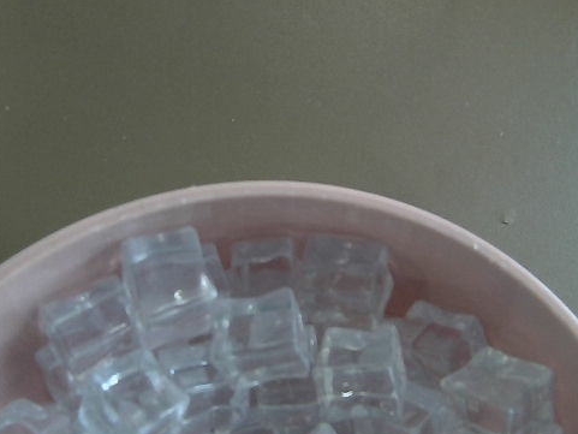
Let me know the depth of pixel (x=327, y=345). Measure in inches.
It's 6.6 inches away.

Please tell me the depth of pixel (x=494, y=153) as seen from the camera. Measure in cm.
About 23.8 centimeters from the camera.

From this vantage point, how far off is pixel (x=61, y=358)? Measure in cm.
15.5 centimeters from the camera.

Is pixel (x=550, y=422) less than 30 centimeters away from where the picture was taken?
yep

